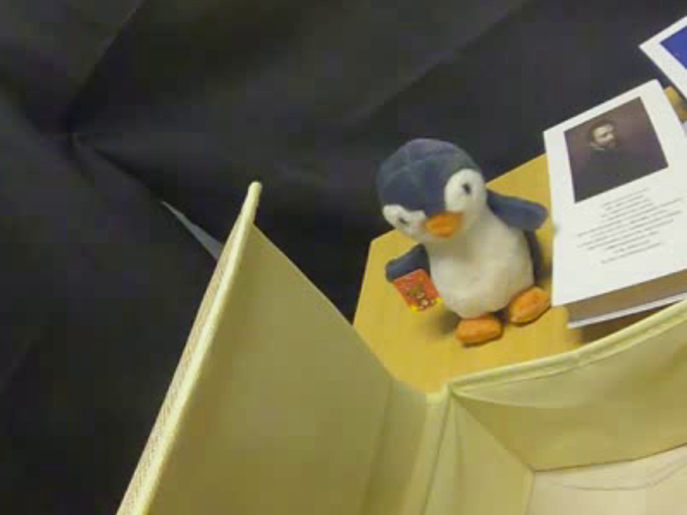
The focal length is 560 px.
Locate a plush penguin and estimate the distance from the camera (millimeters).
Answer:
(460, 241), 548 millimeters

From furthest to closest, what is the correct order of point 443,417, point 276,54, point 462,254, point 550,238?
point 276,54 → point 550,238 → point 462,254 → point 443,417

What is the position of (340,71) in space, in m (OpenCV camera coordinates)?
(0.015, -0.320, 0.829)

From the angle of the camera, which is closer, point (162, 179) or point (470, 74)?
point (470, 74)

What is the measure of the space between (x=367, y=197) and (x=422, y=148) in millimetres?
474

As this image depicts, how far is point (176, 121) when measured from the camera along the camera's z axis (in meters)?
0.942

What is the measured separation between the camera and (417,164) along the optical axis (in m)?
0.517

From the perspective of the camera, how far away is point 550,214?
2.206 ft

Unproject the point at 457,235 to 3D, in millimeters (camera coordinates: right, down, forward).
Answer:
(112, -25, 543)

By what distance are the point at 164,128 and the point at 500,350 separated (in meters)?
0.711

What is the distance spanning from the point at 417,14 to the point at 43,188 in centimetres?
68.6

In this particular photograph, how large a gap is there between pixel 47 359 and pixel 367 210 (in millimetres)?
620

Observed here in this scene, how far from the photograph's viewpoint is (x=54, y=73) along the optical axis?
890 millimetres

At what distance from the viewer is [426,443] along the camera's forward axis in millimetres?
329

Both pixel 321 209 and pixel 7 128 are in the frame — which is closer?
pixel 7 128

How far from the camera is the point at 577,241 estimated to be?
50.9 cm

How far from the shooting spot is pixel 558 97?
0.774 metres

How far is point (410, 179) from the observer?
1.701ft
